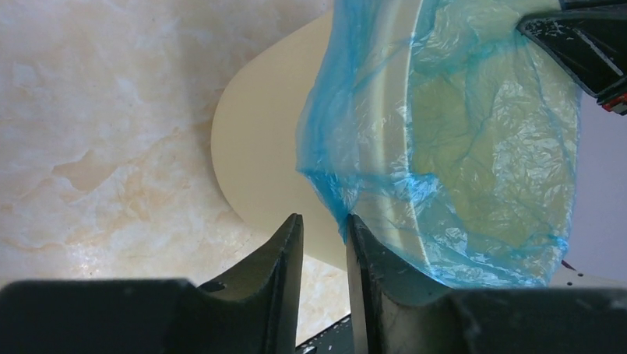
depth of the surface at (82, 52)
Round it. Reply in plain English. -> About 27 cm.
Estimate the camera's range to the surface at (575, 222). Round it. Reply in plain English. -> 72 cm.
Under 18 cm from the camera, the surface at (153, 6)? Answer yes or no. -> No
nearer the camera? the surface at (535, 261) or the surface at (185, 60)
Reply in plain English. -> Looks like the surface at (535, 261).
